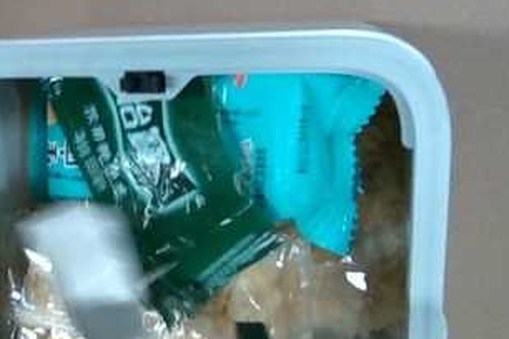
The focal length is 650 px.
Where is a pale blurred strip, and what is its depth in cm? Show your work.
Location: (82, 273)
Edge pixels: (56, 204), (141, 336)
Size in pixels = √((141 - 56)² + (336 - 204)²) = 157 px
Real size ≈ 4.9 cm
Distance from the camera = focal length × real size / size in pixels = 650 × 4.9 / 157 = 20.3 cm
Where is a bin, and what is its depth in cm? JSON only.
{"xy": [420, 215], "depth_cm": 15.5}
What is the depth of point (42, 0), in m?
0.296
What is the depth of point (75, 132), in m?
0.199
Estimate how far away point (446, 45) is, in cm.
25.6
